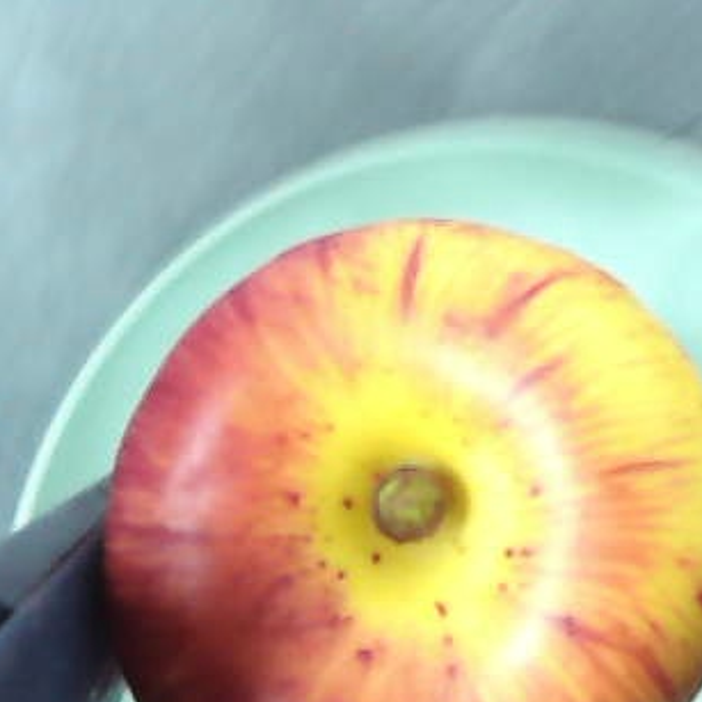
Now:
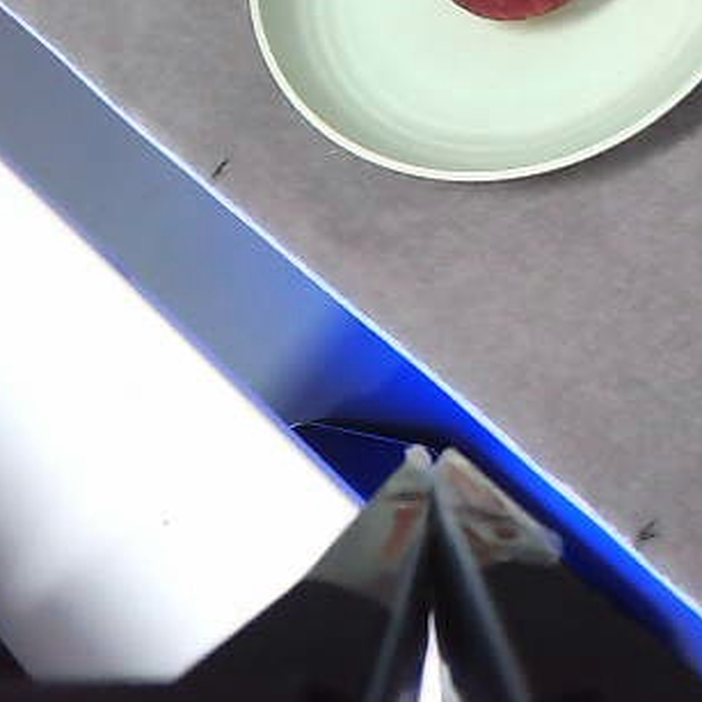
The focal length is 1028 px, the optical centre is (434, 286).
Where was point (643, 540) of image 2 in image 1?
out of view
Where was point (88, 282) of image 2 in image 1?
out of view
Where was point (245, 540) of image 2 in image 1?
out of view
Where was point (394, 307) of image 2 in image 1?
out of view
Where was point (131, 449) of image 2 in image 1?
out of view
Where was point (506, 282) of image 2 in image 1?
out of view
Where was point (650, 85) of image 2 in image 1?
out of view
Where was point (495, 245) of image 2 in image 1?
out of view
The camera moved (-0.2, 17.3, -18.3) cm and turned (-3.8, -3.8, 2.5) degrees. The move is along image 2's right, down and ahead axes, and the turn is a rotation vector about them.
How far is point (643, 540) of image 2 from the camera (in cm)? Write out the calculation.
Same point in image 1: out of view, so can't triangulate
Estimated depth ≈ 34.2 cm
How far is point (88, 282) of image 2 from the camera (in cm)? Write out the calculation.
Same point in image 1: out of view, so can't triangulate
Estimated depth ≈ 41.7 cm
